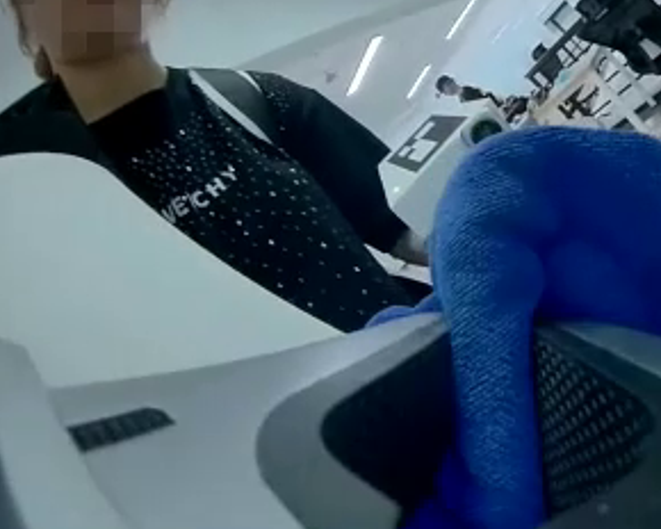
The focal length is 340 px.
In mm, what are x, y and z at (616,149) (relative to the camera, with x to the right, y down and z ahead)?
(77, -28, 69)

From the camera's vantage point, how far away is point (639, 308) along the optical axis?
0.08 metres

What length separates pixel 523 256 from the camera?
0.09m

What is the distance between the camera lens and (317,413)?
0.240 feet

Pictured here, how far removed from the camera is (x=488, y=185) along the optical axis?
0.284ft

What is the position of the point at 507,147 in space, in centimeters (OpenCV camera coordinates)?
(4.8, -3.2, 8.4)

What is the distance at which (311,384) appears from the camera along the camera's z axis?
81 millimetres

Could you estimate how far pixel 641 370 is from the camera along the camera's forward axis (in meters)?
0.06

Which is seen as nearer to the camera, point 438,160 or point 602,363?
point 602,363

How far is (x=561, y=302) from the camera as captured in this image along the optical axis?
0.09 metres

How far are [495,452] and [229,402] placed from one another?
0.07 m

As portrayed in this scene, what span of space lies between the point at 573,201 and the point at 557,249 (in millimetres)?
15

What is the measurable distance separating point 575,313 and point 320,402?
7.2 centimetres

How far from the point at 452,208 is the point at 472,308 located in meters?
0.03

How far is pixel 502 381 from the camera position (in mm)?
90

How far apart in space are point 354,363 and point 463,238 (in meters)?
0.04

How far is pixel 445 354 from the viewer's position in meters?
0.10

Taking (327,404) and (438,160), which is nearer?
(327,404)

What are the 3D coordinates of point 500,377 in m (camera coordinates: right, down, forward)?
(0.043, 0.034, 0.090)
